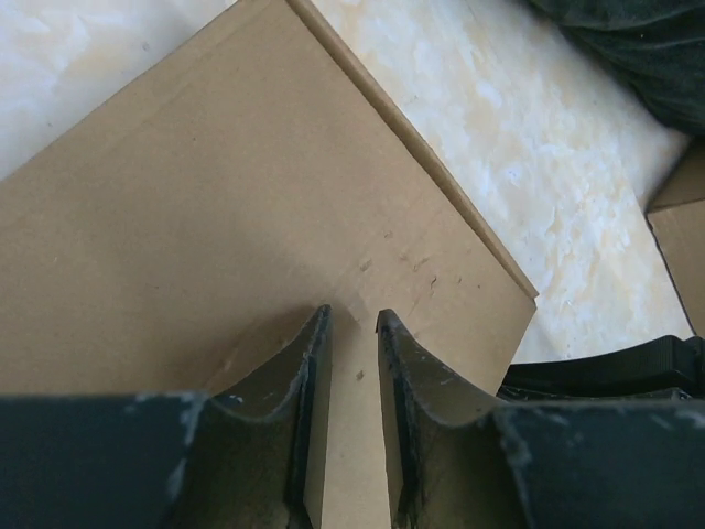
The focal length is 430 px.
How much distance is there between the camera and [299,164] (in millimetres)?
146

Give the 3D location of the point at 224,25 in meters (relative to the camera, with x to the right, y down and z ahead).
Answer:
(-0.044, -0.078, 0.139)

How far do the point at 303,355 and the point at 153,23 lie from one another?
0.539 feet

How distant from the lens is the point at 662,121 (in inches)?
16.39

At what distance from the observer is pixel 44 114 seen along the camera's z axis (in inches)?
6.21

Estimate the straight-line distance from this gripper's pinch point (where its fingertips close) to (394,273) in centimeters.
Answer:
2.4

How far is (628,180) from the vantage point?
0.383 metres

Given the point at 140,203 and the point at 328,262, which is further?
the point at 328,262

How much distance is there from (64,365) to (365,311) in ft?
0.294

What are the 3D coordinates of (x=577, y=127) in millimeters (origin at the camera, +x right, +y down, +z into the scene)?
(178, -112, 345)

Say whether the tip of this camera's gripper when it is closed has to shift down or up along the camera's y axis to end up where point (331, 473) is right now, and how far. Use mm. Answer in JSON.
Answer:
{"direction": "down", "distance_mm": 49}

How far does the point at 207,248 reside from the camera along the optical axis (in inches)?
5.02

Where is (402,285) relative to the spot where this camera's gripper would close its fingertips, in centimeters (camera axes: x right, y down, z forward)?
(1.6, -1.1, 1.4)

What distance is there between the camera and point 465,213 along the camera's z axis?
184 millimetres

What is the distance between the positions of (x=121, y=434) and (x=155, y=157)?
11.0 centimetres

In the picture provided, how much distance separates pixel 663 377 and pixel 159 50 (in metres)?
0.251

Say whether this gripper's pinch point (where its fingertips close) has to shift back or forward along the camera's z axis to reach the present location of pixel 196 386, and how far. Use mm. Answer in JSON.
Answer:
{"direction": "back", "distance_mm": 27}

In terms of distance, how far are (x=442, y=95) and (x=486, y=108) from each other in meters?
0.040

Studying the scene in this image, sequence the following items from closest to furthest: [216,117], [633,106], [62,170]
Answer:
[62,170], [216,117], [633,106]

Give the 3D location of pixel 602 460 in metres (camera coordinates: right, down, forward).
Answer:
(0.018, 0.014, 0.031)

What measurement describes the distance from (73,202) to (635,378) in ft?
0.709

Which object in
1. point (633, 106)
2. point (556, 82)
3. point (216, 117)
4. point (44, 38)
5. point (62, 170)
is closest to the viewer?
point (62, 170)

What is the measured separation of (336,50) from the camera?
0.159 meters

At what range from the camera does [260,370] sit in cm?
9.2

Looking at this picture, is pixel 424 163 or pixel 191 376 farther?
pixel 424 163

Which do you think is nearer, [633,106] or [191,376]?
[191,376]

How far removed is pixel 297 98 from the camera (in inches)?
5.88
